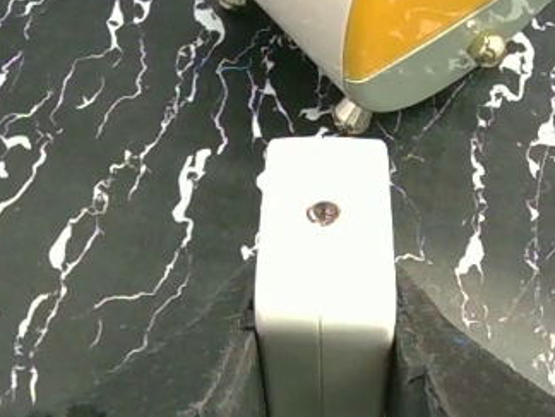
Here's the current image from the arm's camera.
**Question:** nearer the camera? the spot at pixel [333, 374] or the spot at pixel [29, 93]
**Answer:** spot at pixel [333, 374]

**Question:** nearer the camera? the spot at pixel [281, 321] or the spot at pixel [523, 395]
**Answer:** spot at pixel [523, 395]

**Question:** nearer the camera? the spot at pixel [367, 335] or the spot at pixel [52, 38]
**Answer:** spot at pixel [367, 335]

